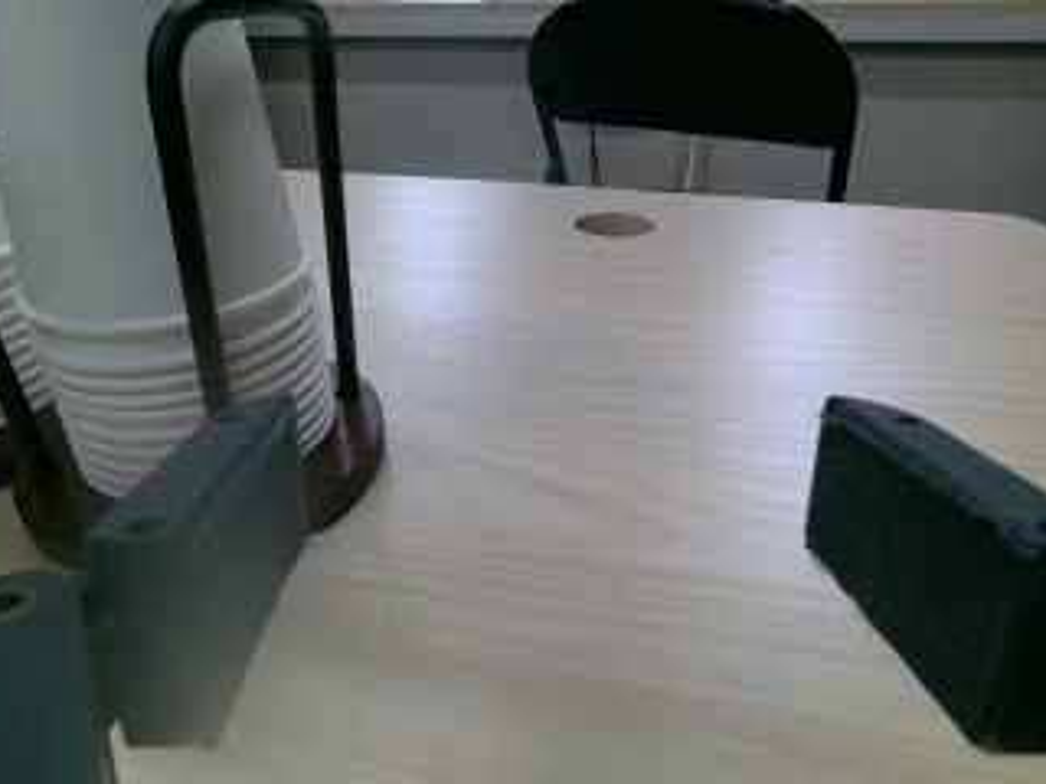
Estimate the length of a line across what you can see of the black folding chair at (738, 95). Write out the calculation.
Physical span ≈ 42.8 cm
Edges: (532, 82), (858, 104)
Apparent span = √((858 - 532)² + (104 - 82)²) = 327 px
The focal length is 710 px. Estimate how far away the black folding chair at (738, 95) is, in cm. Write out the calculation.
Depth = focal length × physical span / apparent span = 710 × 42.8 / 327 = 92.9 cm
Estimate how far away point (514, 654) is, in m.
0.163
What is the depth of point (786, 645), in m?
0.164
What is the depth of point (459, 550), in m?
0.192
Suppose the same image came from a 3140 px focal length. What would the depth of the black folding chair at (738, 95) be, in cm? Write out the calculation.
Depth = focal length × physical span / apparent span = 3140 × 42.8 / 327 = 411.0 cm
